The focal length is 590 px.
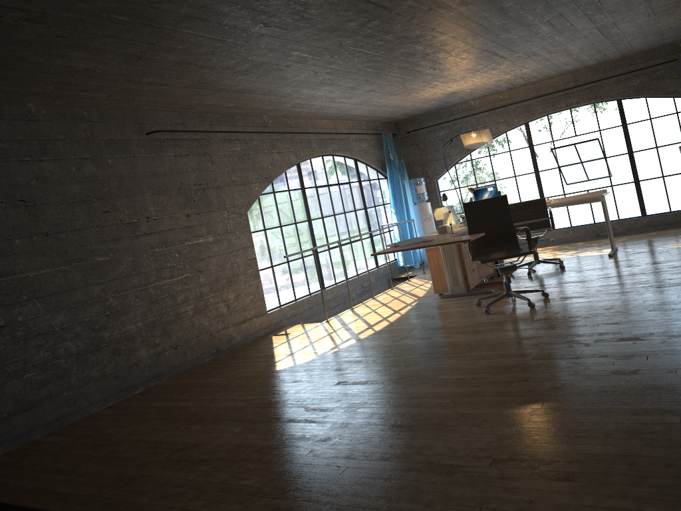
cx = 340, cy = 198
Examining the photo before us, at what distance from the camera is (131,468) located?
329 centimetres

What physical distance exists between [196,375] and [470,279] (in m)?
3.06

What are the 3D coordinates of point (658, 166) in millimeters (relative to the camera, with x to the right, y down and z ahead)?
(9899, -990, 18298)

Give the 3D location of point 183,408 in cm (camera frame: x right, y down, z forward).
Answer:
(-114, 153, 428)

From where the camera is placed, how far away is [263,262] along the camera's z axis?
1459 inches

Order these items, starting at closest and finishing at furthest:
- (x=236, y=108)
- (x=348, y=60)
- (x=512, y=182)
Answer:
(x=348, y=60)
(x=236, y=108)
(x=512, y=182)

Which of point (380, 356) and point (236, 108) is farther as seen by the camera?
point (236, 108)

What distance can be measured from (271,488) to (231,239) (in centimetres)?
389

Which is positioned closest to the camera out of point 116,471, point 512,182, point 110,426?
point 116,471

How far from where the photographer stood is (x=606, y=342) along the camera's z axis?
378 cm

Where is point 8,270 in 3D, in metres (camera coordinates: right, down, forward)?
(-2.44, 0.53, 4.33)

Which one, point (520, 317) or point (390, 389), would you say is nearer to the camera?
point (390, 389)

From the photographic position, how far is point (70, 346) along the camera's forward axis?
4.62m

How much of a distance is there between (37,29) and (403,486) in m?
3.03

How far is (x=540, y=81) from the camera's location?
9.03m

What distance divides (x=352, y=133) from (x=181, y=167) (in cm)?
336

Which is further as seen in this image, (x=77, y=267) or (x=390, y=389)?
(x=77, y=267)

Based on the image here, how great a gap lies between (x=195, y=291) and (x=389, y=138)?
493cm

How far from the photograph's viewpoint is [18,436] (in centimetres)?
417

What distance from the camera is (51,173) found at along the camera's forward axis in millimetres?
4752

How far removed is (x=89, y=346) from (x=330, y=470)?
283cm

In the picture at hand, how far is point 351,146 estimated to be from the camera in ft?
29.3

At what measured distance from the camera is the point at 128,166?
540 centimetres
